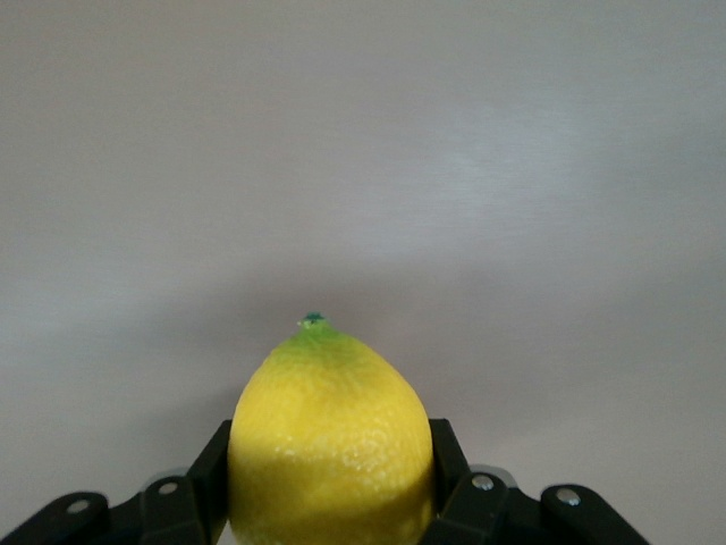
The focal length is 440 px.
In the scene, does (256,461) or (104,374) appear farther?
(104,374)

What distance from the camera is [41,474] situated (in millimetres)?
209

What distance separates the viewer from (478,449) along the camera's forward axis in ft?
0.701

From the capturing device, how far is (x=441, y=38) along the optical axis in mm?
188

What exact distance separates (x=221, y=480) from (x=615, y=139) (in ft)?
0.680

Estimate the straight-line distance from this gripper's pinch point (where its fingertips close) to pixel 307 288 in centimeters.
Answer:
6.7

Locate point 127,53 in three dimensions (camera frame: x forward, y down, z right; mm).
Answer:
(187, -95, -103)

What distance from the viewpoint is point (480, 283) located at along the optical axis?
0.678 feet

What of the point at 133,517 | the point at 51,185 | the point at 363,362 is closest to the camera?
the point at 133,517

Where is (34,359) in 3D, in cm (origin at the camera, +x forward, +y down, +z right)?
(20.3, 4.0, -15.5)

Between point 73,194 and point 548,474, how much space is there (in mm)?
258

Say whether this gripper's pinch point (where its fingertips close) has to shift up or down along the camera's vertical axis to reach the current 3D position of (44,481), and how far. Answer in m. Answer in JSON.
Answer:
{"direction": "down", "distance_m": 0.040}

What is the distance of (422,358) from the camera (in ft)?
0.693

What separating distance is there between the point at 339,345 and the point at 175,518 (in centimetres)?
6.5

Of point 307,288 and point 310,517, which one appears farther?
point 307,288

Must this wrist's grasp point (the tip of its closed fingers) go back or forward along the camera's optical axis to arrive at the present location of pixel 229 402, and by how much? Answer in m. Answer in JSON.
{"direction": "forward", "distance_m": 0.041}

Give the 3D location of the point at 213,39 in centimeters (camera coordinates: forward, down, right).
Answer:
(18.6, -10.1, -6.5)

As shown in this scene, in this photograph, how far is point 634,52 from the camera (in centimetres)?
19.0

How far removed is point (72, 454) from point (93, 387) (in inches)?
1.41

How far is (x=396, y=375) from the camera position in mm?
145

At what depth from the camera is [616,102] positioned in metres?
0.192

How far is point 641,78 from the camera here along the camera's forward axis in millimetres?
191

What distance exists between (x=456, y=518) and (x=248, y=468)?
0.194 feet

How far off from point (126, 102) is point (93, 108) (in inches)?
0.59

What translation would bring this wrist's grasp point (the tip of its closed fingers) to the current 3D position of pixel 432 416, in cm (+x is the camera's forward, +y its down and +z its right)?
(5.0, 1.0, 4.3)

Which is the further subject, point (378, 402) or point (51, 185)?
point (51, 185)

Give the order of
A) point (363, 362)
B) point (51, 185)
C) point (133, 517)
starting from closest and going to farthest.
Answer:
point (133, 517)
point (363, 362)
point (51, 185)
